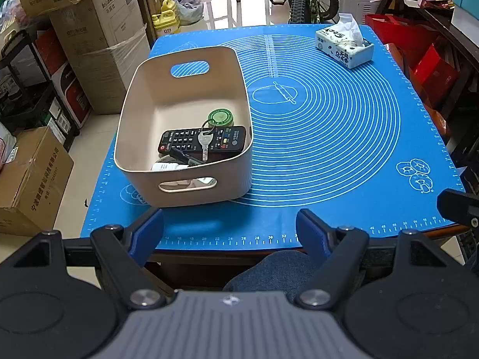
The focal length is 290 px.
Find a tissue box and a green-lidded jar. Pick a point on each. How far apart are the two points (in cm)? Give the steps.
Tissue box: pixel (344, 45), depth ≈ 64.2 cm
Green-lidded jar: pixel (220, 117), depth ≈ 55.7 cm
Difference in the image plane ≈ 35.2 cm
Depth difference = 64.2 - 55.7 = 8.5 cm
Total distance = √(difference in the image plane² + depth difference²) = √(35.2² + 8.5²) = 36.2 cm
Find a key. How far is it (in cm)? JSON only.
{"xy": [206, 141], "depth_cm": 49.2}
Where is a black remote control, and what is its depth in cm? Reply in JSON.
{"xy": [185, 140], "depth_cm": 51.4}
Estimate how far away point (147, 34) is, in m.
1.489
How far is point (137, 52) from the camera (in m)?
1.346
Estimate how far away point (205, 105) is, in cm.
61.5
